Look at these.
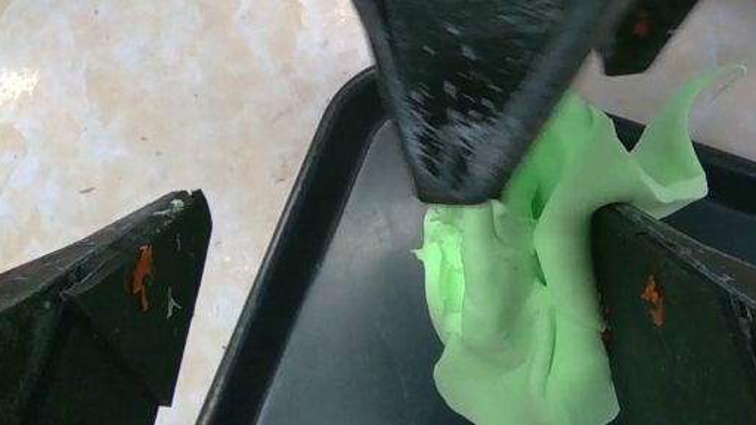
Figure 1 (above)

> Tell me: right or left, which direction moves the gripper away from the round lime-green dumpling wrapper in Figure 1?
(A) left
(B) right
A
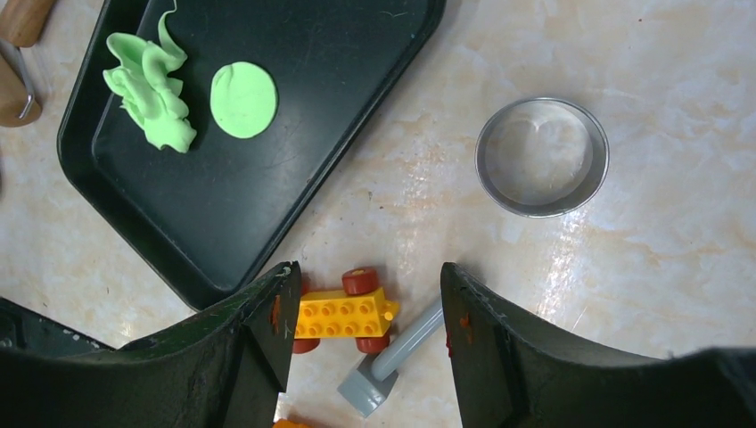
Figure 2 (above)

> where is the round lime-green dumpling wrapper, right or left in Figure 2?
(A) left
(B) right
A
